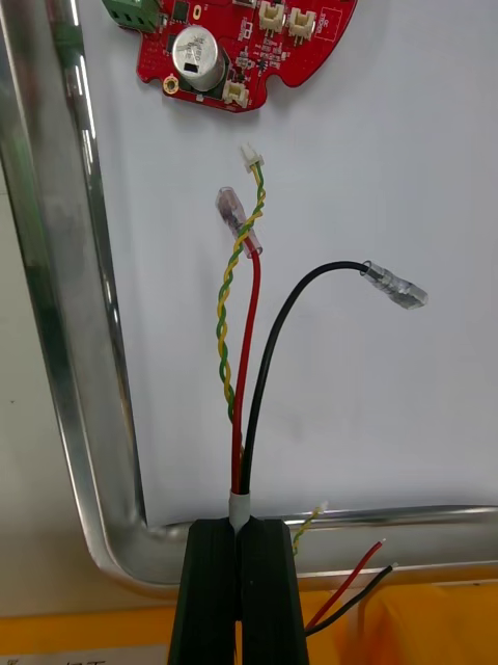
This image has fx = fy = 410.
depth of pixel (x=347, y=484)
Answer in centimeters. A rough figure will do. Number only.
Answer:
22
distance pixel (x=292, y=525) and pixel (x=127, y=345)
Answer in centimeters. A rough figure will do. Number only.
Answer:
13
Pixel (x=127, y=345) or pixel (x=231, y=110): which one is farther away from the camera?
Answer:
pixel (x=127, y=345)
